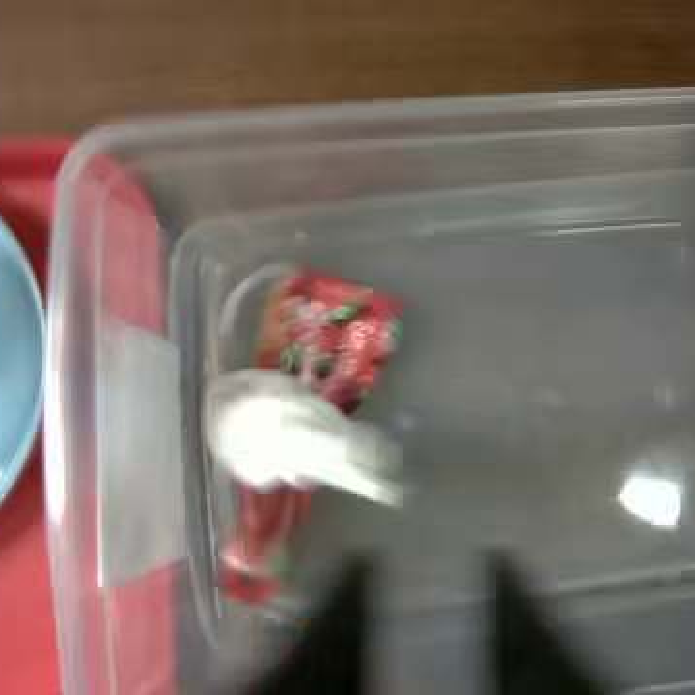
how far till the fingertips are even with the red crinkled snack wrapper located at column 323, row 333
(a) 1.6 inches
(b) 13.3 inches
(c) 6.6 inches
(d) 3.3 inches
c
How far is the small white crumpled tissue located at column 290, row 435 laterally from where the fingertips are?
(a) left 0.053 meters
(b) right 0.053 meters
a
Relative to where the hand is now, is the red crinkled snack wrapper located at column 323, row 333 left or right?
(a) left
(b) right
a
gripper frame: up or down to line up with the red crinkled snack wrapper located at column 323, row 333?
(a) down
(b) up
a
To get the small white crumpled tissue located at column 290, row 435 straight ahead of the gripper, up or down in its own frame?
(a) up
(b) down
b
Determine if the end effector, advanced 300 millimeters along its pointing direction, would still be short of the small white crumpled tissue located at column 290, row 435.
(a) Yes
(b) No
b
